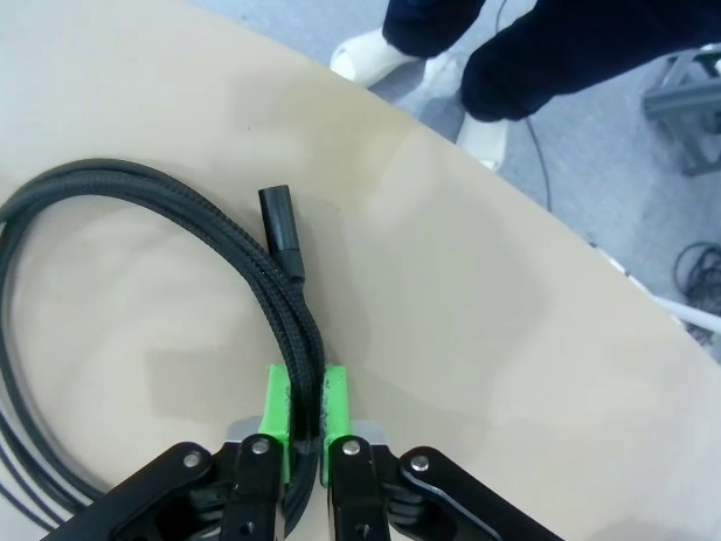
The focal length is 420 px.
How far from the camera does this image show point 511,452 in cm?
16.7

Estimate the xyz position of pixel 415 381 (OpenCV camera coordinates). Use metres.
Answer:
(0.021, 0.042, 0.158)

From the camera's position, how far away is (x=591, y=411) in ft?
0.55

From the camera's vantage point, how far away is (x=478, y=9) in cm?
65.5

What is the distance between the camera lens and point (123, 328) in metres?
0.14

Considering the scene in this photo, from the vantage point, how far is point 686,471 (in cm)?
18.6

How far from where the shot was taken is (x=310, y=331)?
13.9 centimetres

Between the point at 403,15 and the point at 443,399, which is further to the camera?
the point at 403,15

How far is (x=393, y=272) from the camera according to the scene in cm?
15.1

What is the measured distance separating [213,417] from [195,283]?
5.3 centimetres

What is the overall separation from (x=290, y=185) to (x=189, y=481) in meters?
0.10

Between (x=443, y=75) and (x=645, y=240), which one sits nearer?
(x=443, y=75)

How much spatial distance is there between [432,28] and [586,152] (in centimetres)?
58.5

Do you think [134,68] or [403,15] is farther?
[403,15]

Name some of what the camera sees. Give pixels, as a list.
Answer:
- cable strands (285, 306)

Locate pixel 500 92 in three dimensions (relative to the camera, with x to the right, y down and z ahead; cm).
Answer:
(26.9, -34.3, 74.3)

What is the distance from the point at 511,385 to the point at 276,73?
0.15 metres

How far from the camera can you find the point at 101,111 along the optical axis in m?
0.13
